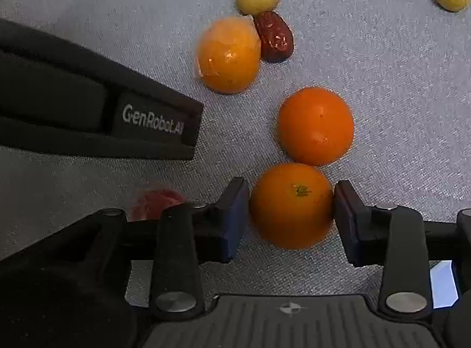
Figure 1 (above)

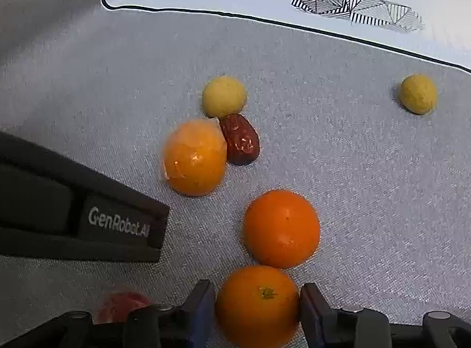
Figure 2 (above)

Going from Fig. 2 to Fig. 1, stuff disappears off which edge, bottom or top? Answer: top
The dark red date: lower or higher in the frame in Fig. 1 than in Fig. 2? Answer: higher
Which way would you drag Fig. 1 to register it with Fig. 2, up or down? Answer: down
